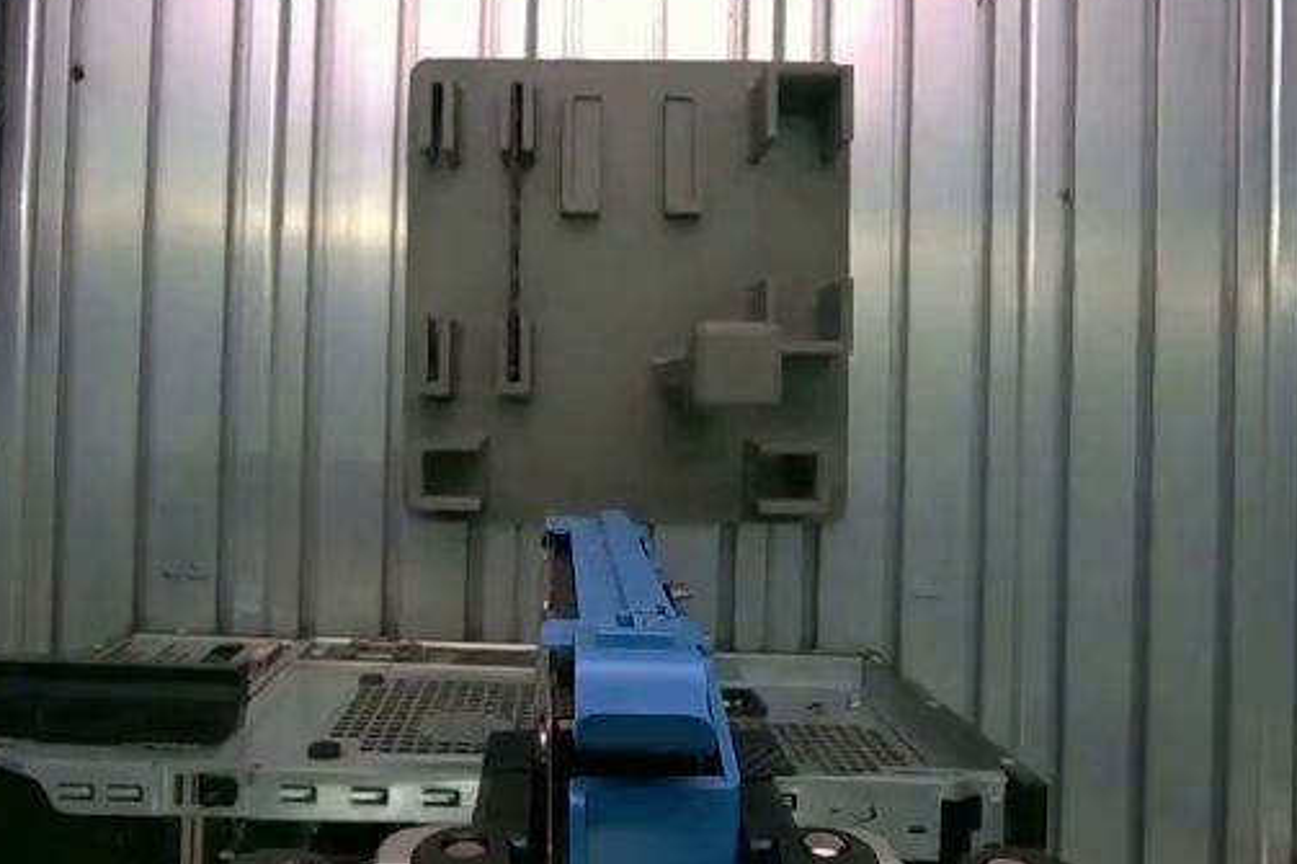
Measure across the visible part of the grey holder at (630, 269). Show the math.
True size ≈ 20.2 cm
Edges: (407, 288), (848, 295)
Apparent size = √((848 - 407)² + (295 - 288)²) = 441 px
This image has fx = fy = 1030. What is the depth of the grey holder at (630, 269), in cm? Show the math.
Distance = focal length × true size / apparent size = 1030 × 20.2 / 441 = 47.2 cm
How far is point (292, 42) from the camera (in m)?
0.49
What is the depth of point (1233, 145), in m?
0.49
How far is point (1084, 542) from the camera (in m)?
0.49
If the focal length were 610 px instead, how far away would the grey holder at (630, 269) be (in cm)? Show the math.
Distance = focal length × true size / apparent size = 610 × 20.2 / 441 = 27.9 cm
